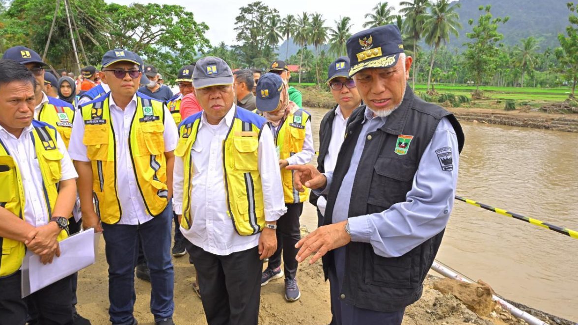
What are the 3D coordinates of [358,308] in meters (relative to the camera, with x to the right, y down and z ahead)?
(0.35, 0.73, 1.67)

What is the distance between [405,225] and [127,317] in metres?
2.50

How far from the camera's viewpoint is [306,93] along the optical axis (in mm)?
40524

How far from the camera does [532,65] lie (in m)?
55.8

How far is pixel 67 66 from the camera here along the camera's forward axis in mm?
21680

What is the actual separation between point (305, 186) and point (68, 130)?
8.72 feet

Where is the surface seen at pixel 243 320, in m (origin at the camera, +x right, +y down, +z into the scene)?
(-0.32, 1.11, 2.34)

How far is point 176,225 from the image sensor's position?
4.30m

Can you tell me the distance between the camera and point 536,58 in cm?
5810

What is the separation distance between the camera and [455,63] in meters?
73.0

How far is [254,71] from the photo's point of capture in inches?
271

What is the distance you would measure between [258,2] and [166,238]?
6106 centimetres

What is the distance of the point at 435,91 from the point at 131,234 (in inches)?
1554

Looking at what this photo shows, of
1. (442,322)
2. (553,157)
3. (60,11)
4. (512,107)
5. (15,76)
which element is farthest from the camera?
(512,107)

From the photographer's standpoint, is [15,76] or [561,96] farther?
[561,96]

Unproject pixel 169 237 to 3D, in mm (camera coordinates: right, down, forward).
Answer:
(-1025, 647, 2874)

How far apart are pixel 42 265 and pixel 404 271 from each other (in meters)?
2.18

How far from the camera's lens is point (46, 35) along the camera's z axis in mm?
19617

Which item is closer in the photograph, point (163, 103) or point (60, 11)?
point (163, 103)

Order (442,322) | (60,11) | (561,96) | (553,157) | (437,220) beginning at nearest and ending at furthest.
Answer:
(437,220), (442,322), (553,157), (60,11), (561,96)

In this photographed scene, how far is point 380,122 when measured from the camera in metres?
1.71

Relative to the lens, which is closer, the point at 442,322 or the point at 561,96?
the point at 442,322

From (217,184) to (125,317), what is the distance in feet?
5.10
